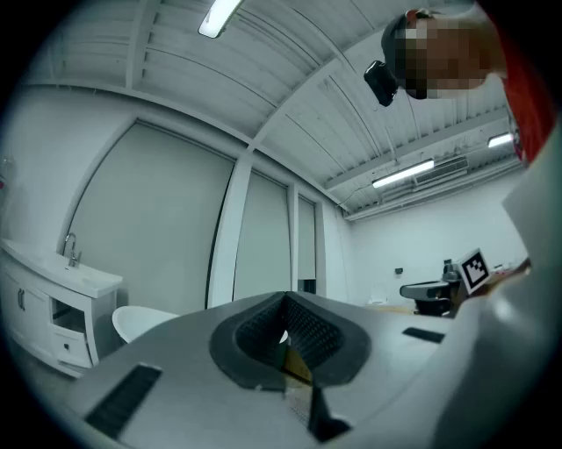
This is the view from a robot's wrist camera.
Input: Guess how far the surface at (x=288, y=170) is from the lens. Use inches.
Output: about 88.1 inches
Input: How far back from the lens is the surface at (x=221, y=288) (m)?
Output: about 1.178 meters
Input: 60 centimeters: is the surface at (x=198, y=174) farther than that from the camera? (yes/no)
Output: yes
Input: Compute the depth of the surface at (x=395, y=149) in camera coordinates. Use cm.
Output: about 158.7 centimeters
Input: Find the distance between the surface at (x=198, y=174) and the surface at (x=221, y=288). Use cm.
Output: about 132.3 centimeters
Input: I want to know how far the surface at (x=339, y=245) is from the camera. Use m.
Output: about 2.816 meters
